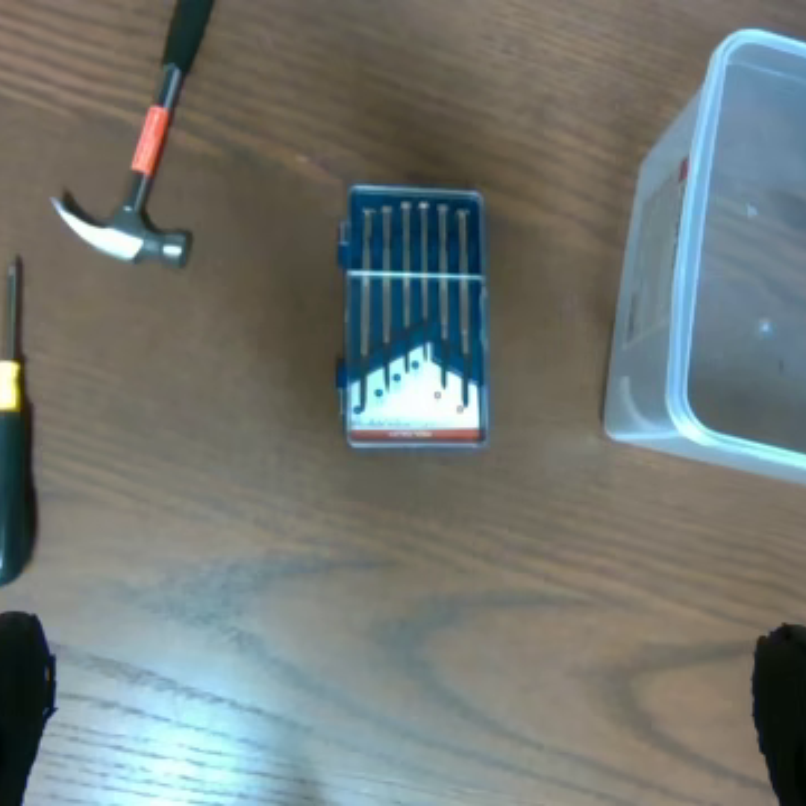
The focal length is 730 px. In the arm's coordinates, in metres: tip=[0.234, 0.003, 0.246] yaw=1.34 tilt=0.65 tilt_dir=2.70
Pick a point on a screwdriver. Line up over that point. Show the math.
Screwdriver: at (5, 480)
Going straight down, the gripper lands at: (316, 570)
Offset right in the picture ≈ -0.137 m
Offset up in the picture ≈ 0.039 m
Picture right, in the arm's axes = (cos(yaw), sin(yaw)) = (cos(1.34), sin(1.34)) = (0.229, 0.973)
Picture up, in the arm's axes = (-sin(yaw), cos(yaw)) = (-0.973, 0.229)
Move = offset right × picture right + offset up × picture up = -0.137 × (0.229, 0.973) + 0.039 × (-0.973, 0.229) = (-0.069, -0.124) m
New position = tip + move = (0.234, 0.003) + (-0.069, -0.124) = (0.165, -0.121) m
Distance to move = √((-0.069)² + (-0.124)²) = 0.142 m
Lined up to begin with (within 0.02 m)? 0.142 ≥ 0.02, so no
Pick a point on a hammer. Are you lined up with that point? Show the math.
Hammer: at (124, 238)
Going straight down, the gripper lands at: (316, 570)
Offset right in the picture ≈ -0.097 m
Offset up in the picture ≈ 0.156 m
Picture right, in the arm's axes = (cos(yaw), sin(yaw)) = (cos(1.34), sin(1.34)) = (0.229, 0.973)
Picture up, in the arm's axes = (-sin(yaw), cos(yaw)) = (-0.973, 0.229)
Move = offset right × picture right + offset up × picture up = -0.097 × (0.229, 0.973) + 0.156 × (-0.973, 0.229) = (-0.174, -0.059) m
New position = tip + move = (0.234, 0.003) + (-0.174, -0.059) = (0.060, -0.056) m
Distance to move = √((-0.174)² + (-0.059)²) = 0.184 m
Lined up (within 0.02 m)? 0.184 ≥ 0.02, so no
